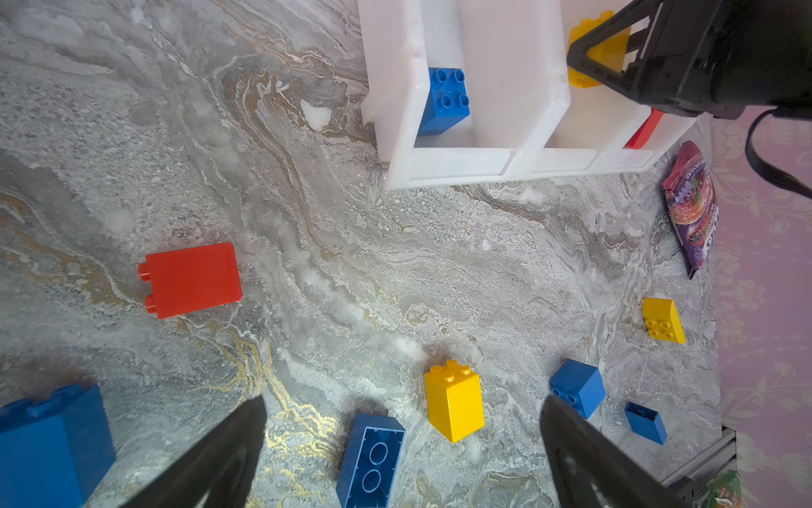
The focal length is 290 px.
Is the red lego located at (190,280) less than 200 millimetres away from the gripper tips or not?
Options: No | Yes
Yes
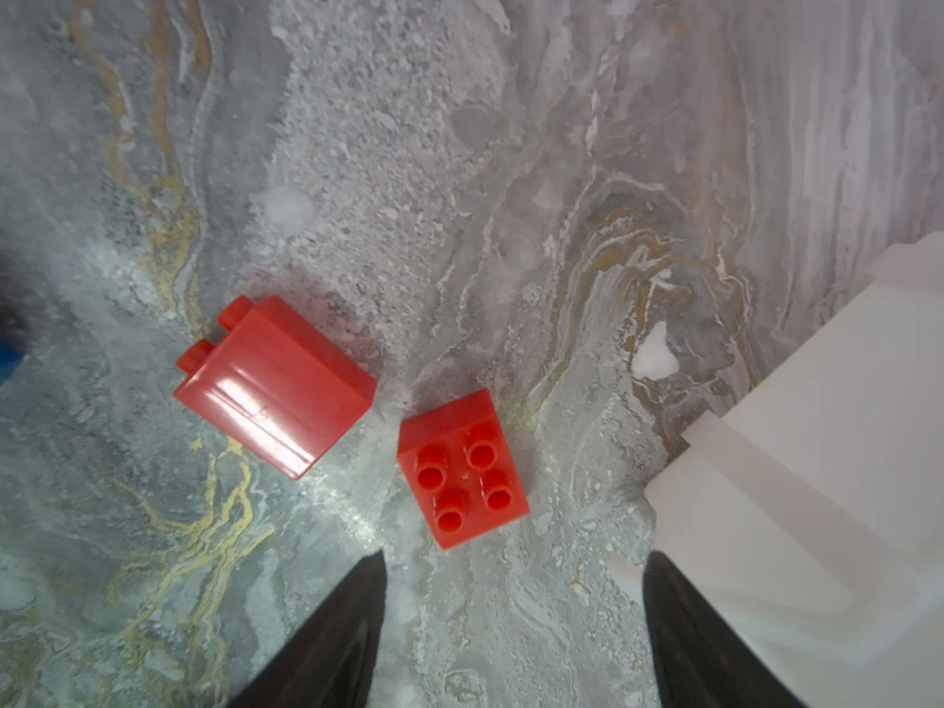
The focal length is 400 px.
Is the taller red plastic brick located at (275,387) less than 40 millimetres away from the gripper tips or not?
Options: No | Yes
No
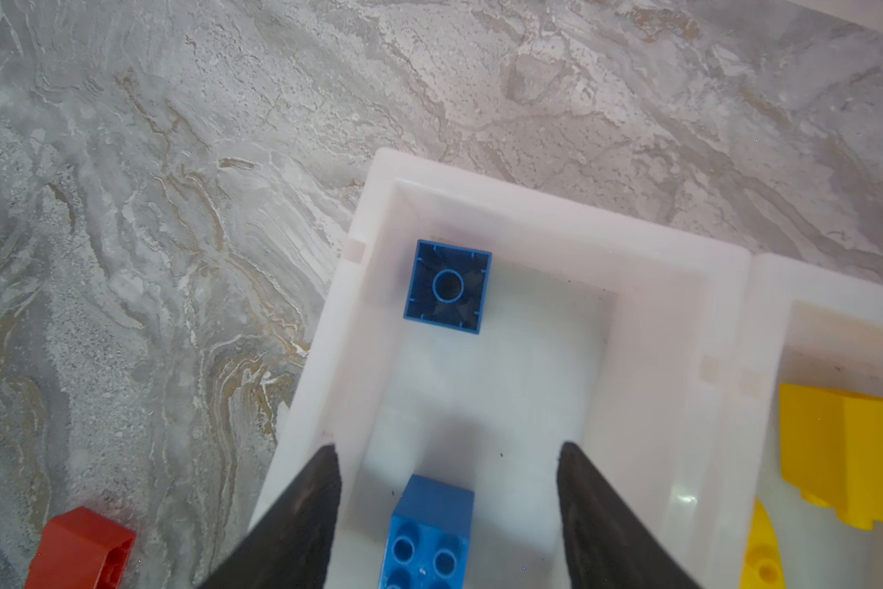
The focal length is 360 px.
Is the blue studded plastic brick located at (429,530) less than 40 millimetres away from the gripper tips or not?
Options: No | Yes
No
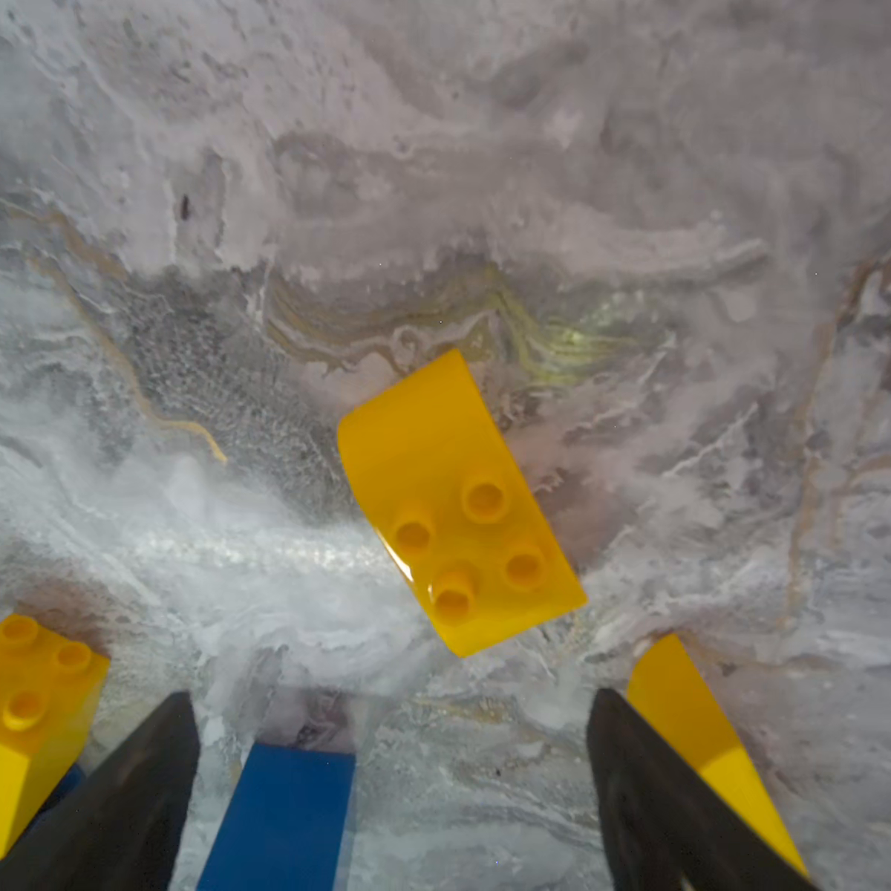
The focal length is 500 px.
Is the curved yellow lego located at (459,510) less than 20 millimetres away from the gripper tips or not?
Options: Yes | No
No
